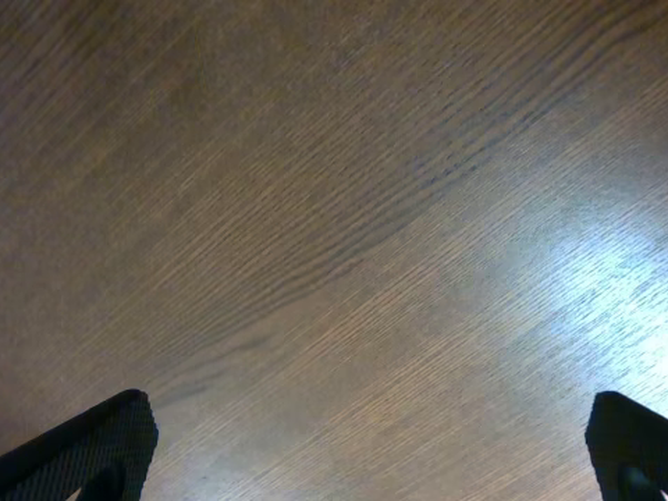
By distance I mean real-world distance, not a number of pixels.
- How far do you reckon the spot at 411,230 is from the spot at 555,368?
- 13.0 cm
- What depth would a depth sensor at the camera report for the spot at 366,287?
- 26.1 cm
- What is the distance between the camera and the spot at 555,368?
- 27.2 cm
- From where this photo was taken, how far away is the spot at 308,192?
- 24.5 cm
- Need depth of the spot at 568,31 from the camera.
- 21.2 cm
